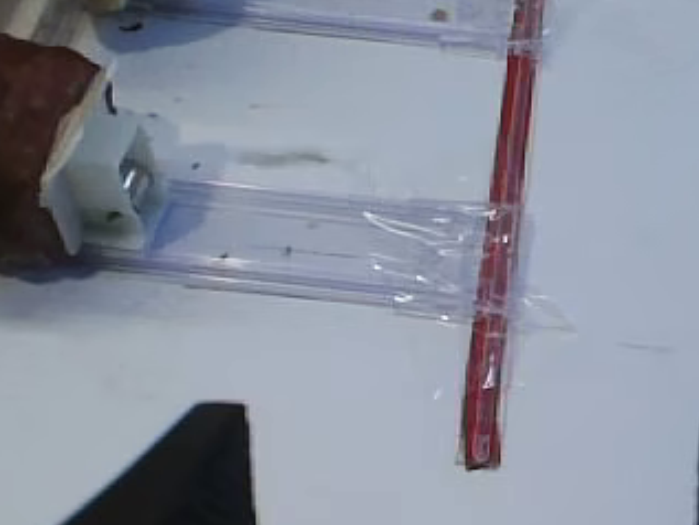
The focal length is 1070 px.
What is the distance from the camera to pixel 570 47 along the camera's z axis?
0.38 m

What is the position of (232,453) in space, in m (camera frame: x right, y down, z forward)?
(-0.011, 0.019, 0.112)

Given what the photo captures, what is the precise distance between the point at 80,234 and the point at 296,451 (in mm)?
92

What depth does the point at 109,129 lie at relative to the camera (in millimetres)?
314

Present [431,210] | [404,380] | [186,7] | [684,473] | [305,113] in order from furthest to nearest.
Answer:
[186,7] > [305,113] > [431,210] > [404,380] > [684,473]

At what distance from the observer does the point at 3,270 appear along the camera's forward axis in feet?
1.13

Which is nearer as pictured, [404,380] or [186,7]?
[404,380]

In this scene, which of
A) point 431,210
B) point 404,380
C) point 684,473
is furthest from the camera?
point 431,210

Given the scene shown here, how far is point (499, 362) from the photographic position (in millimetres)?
316

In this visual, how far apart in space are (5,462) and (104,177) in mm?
81

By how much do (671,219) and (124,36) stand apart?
0.20m

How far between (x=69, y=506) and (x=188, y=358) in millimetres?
50

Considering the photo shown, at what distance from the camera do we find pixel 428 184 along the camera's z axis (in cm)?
35.2

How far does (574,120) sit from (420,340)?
0.10 meters

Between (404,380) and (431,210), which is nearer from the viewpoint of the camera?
(404,380)

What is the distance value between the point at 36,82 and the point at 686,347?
0.20 metres

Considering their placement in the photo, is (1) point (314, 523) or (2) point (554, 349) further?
(2) point (554, 349)

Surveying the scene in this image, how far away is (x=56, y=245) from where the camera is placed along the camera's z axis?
0.32 metres

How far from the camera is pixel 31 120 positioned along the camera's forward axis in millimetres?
304

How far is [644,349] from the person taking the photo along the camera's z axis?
315mm

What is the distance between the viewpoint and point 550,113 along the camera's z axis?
14.38 inches

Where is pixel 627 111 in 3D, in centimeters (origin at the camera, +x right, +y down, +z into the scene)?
(9.6, -5.2, 36.4)

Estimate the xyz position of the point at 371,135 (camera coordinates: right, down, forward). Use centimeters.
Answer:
(0.7, -4.3, 36.4)
